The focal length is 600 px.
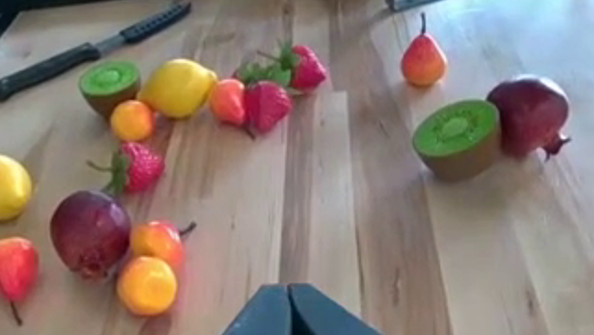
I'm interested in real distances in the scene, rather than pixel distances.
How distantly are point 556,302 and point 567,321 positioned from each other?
1.1cm

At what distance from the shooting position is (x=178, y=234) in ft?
1.18

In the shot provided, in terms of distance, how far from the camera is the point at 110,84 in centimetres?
44.9

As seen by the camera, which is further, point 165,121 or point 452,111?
point 165,121

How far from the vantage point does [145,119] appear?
43.0cm

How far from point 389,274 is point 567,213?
0.11m

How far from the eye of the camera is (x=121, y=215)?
0.34 meters

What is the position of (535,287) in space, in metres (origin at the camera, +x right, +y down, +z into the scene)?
(0.119, 0.061, 0.311)

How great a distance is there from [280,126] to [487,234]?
6.53 inches

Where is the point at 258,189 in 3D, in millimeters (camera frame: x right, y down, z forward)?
(-26, 15, 388)

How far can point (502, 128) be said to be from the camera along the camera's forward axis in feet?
1.24

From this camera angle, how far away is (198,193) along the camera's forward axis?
39.0 cm

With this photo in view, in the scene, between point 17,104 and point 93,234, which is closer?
point 93,234

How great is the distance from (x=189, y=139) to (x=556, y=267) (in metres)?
0.25

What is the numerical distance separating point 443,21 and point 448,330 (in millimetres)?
318

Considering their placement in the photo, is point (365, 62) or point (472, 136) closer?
point (472, 136)

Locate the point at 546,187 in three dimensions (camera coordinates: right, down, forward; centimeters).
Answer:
(14.4, 1.3, 36.6)

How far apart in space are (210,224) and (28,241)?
0.390 feet

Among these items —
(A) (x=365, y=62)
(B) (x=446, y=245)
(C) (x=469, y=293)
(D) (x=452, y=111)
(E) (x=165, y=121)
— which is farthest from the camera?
(A) (x=365, y=62)

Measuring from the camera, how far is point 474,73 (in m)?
0.47

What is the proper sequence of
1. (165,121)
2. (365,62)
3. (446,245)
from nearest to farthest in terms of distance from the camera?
(446,245)
(165,121)
(365,62)

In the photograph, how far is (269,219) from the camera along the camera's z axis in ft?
1.20

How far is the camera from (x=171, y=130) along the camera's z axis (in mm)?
449
